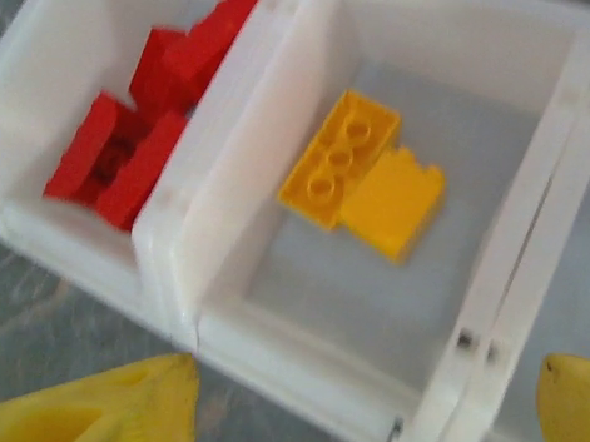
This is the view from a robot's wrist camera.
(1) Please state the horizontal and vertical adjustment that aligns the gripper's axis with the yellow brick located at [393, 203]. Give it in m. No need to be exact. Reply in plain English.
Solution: To center the yellow brick located at [393, 203] on the tool axis, the gripper moves 0.01 meters to the right and 0.02 meters down.
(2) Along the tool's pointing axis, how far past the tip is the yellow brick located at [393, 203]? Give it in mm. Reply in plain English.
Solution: In the pointing direction, the distance still to close between the jaws and the yellow brick located at [393, 203] is 117 millimeters.
